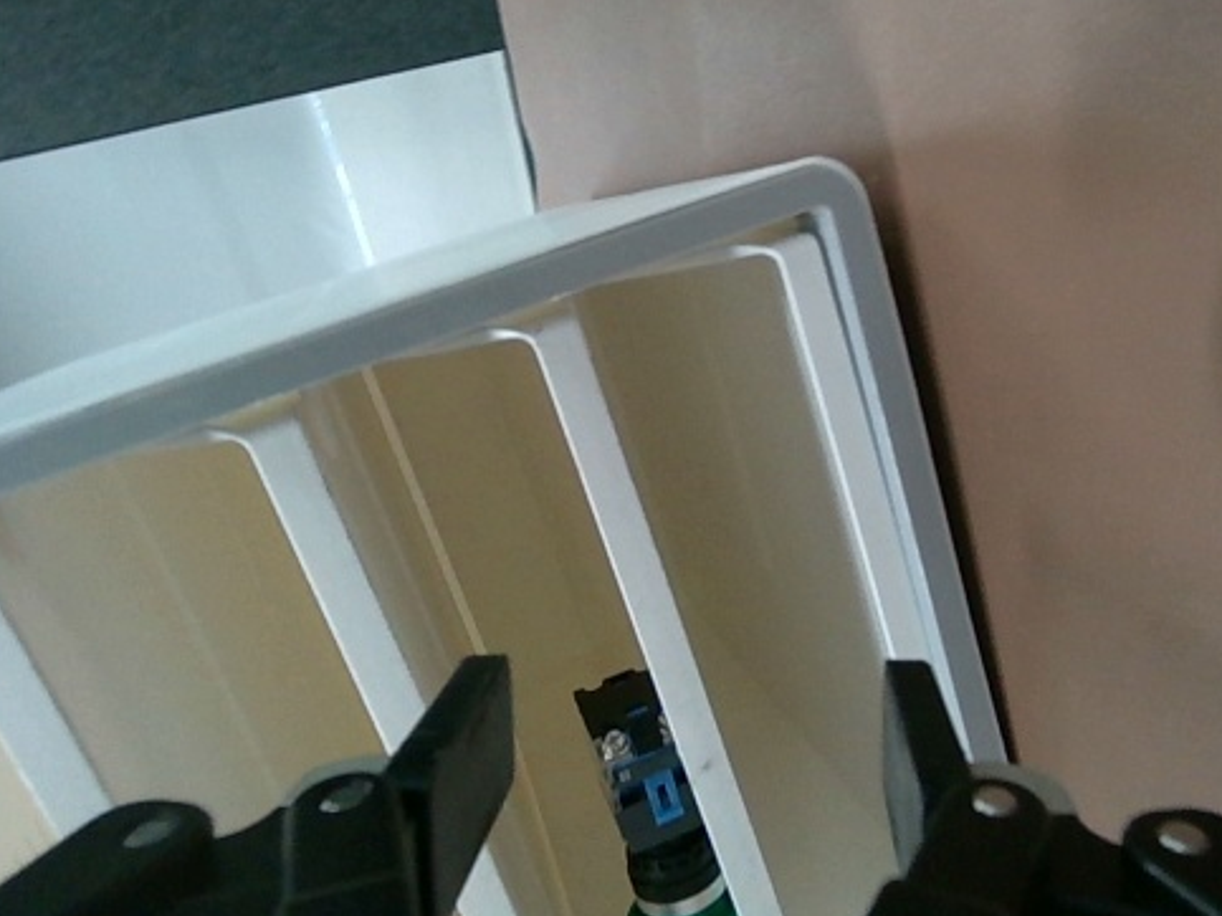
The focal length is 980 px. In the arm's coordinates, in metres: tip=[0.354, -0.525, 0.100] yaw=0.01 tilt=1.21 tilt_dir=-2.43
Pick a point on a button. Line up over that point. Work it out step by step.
Button: pixel (661, 836)
Where the gripper would land: (1171, 505)
Gap right in the image ~ -0.040 m
Gap up in the image ~ -0.127 m
Image right, in the arm's axes = (cos(yaw), sin(yaw)) = (cos(0.01), sin(0.01)) = (1.000, 0.010)
Image up, in the arm's axes = (-sin(yaw), cos(yaw)) = (-0.010, 1.000)
Move = gap right * image right + gap up * image up = -0.040 * (1.000, 0.010) + (-0.127) * (-0.010, 1.000) = (-0.039, -0.127) m
Goal = tip + move = (0.354, -0.525) + (-0.039, -0.127) = (0.315, -0.652) m
Distance to move = sqrt((-0.039)**2 + (-0.127)**2) = 0.133 m
Already lined up (within 0.02 m)? 0.133 >= 0.02, so no
